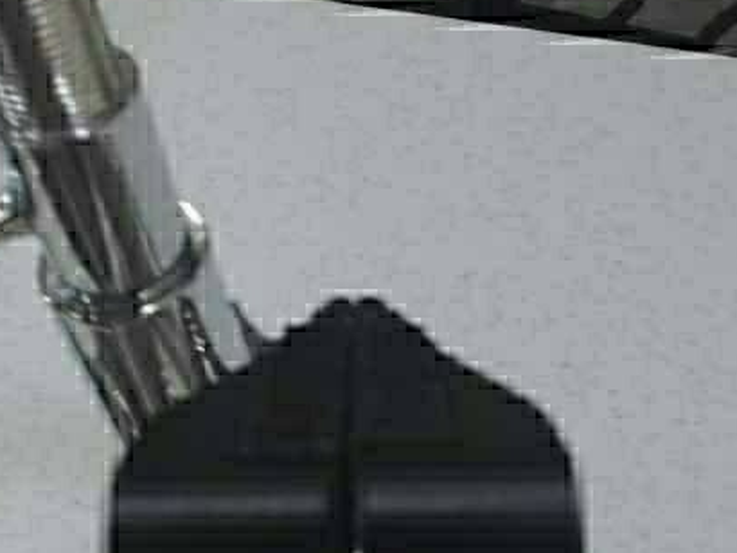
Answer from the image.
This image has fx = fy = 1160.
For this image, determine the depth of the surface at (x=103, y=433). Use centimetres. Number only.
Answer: 54.2
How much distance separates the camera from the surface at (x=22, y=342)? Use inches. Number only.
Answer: 23.0
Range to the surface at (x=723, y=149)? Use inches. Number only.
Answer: 24.2
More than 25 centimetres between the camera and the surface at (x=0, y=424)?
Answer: Yes
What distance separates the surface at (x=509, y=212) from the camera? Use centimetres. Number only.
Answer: 60.3
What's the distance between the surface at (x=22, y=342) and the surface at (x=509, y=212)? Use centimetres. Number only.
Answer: 25.5
